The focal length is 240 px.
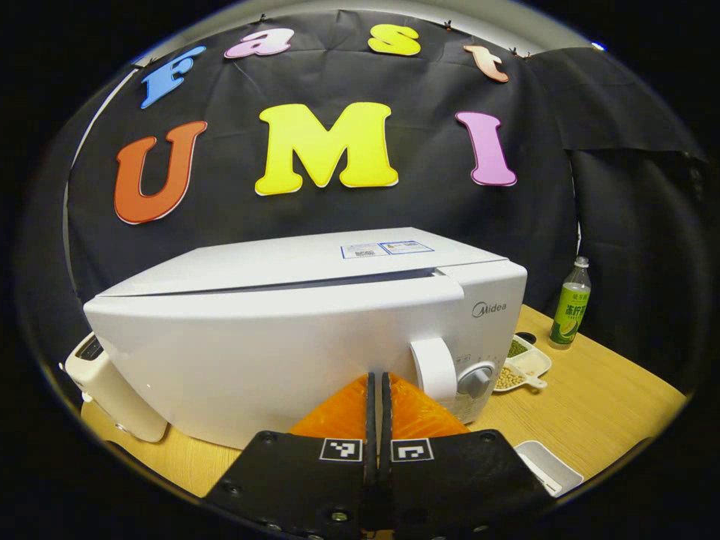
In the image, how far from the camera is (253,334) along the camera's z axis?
4.94 inches

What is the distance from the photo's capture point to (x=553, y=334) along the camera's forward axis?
13.68 inches

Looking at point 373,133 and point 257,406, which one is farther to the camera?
point 373,133

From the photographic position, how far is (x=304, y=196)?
556 millimetres

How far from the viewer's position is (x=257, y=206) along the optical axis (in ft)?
1.742

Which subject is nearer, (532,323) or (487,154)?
(532,323)

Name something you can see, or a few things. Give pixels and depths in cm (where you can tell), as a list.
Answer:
- wooden table [604,405]
- white microwave [297,330]: 12.8 cm
- round knob [477,379]: 16.7 cm
- white appliance [109,389]
- small white tray [547,465]

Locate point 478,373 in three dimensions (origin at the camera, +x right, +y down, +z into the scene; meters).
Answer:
(0.099, 0.101, 0.168)

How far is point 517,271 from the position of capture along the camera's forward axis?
0.480ft

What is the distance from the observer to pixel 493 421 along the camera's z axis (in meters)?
0.228

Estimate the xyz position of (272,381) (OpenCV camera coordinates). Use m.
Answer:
(-0.061, 0.084, 0.139)

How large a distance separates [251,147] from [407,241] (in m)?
0.515

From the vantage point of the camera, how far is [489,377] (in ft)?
0.581

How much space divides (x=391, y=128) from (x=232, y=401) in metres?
0.713

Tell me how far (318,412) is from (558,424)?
345 mm

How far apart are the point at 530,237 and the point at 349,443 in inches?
30.35

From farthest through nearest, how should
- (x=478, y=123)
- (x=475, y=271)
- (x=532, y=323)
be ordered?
(x=478, y=123) → (x=532, y=323) → (x=475, y=271)

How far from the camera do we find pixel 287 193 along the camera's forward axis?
544 mm
